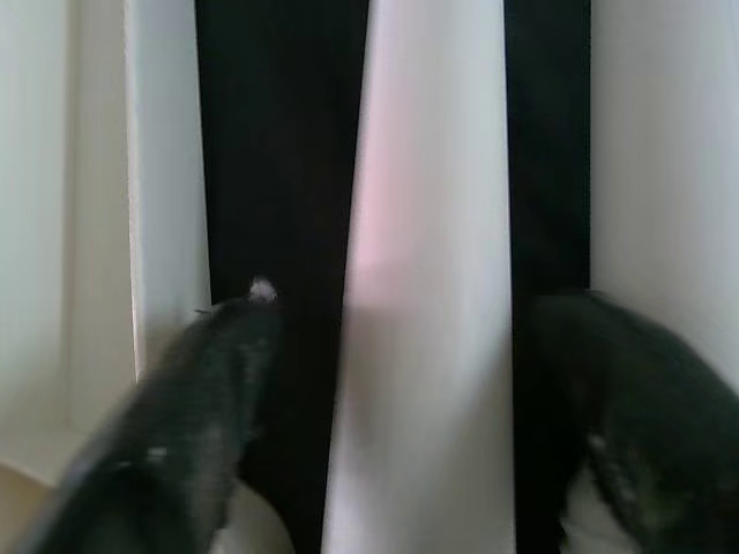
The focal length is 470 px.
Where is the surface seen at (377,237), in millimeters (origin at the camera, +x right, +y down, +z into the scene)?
(2, -7, 94)

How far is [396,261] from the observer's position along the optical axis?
0.302 ft

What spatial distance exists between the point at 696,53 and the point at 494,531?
0.093 m

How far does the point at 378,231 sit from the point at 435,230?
0.038 ft

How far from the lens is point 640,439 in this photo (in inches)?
2.53

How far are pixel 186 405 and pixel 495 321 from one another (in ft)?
0.184

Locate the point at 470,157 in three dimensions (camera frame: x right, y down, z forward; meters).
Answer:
(0.021, -0.023, 0.095)

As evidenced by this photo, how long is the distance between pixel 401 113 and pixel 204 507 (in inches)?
3.09

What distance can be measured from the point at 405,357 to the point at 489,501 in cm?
3.0

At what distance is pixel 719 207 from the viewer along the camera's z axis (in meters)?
0.079

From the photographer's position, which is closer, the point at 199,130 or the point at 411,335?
the point at 411,335

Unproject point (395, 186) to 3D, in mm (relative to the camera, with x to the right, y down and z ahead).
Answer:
(5, -17, 95)

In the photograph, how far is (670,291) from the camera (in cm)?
8.2

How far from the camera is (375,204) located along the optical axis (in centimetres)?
9.6

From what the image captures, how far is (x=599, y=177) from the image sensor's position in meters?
0.097

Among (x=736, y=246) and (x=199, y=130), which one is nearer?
(x=736, y=246)

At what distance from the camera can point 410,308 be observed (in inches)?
3.53

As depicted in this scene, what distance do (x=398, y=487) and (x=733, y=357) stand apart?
2.40 inches

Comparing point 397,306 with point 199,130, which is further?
point 199,130

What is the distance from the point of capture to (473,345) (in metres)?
0.087

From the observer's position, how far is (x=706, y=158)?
81mm
